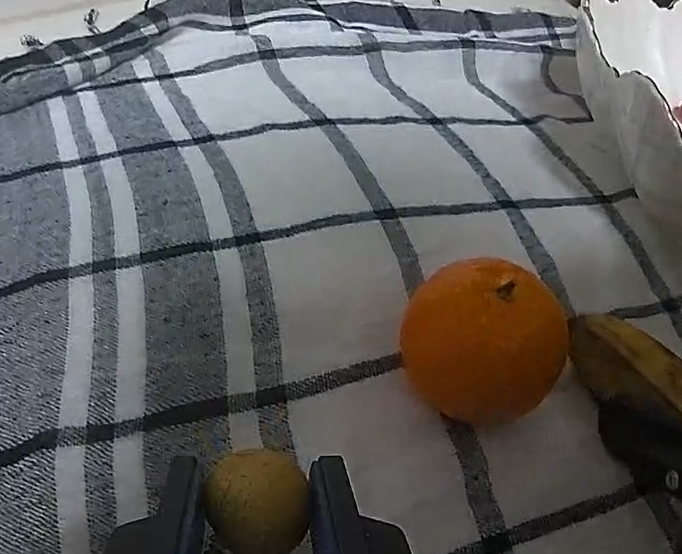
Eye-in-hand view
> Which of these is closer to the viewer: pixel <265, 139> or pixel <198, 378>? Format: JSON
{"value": "pixel <198, 378>"}
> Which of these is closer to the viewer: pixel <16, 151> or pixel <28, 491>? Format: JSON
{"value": "pixel <28, 491>"}
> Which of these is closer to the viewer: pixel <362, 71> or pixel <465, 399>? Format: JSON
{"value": "pixel <465, 399>"}
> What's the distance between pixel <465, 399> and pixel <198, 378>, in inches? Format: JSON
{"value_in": 2.9}
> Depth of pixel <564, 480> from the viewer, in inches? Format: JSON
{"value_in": 6.2}
